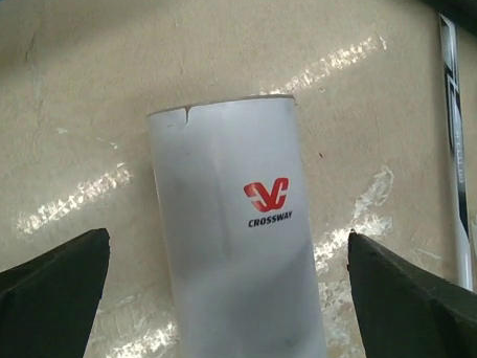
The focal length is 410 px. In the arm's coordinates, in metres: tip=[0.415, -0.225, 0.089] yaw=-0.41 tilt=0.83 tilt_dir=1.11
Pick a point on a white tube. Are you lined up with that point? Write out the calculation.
White tube: at (232, 179)
Going straight down, the gripper lands at: (226, 237)
Error right in the picture ≈ 0.003 m
Error up in the picture ≈ 0.022 m
Picture right, in the arm's axes = (cos(yaw), sin(yaw)) = (cos(-0.41), sin(-0.41)) = (0.917, -0.399)
Picture up, in the arm's axes = (-sin(yaw), cos(yaw)) = (0.399, 0.917)
Move = error right * picture right + error up * picture up = 0.003 * (0.917, -0.399) + 0.022 * (0.399, 0.917) = (0.012, 0.019) m
Goal = tip + move = (0.415, -0.225) + (0.012, 0.019) = (0.427, -0.206) m
Length of the move = sqrt(0.012^2 + 0.019^2) = 0.022 m
Lined up (within 0.02 m)? 0.022 >= 0.02, so no
